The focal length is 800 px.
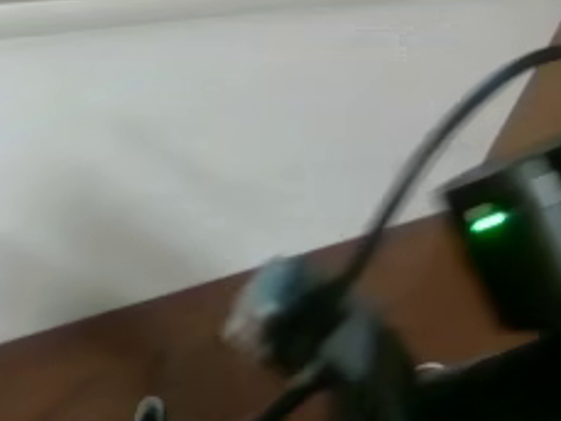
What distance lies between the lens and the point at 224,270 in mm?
922

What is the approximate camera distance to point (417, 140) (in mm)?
980

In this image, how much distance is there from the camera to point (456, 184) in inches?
12.51

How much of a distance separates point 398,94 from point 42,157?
1.364 feet

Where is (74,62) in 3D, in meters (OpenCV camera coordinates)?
(-0.156, -0.112, 0.586)

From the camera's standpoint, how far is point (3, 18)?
52.8 centimetres

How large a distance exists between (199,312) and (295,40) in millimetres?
324

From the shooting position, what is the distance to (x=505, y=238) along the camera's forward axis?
11.86 inches

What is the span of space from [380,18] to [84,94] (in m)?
0.311

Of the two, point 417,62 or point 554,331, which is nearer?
point 554,331

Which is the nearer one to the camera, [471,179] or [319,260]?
[471,179]

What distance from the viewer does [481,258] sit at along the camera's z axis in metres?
0.308

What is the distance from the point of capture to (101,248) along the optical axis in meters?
0.757

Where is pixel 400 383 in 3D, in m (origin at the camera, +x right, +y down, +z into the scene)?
(0.049, 0.073, 0.350)

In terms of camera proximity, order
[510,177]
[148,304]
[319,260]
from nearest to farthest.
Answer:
[510,177] → [148,304] → [319,260]

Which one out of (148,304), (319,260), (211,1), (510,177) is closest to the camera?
(510,177)

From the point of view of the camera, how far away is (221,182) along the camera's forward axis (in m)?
0.802

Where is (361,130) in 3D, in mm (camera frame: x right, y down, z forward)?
(84, -87, 892)

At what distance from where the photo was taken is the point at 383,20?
78.3 cm

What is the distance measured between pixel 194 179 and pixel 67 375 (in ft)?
0.753

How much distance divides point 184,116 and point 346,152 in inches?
10.13

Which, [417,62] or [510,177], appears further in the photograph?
[417,62]

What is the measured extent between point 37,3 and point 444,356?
0.627 metres
